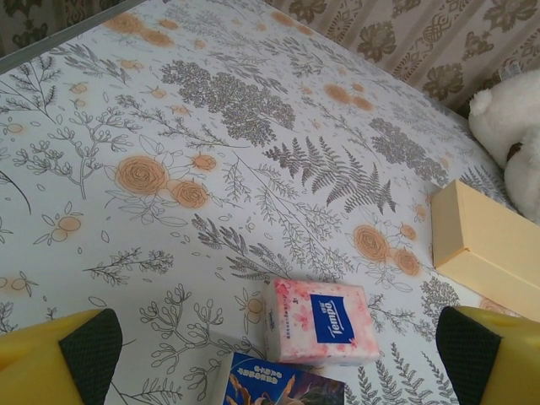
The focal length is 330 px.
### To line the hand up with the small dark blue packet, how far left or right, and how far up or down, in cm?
right 0.4 cm and down 10.2 cm

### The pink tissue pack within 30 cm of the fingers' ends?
yes

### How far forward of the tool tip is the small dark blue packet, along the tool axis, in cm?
5.3 cm

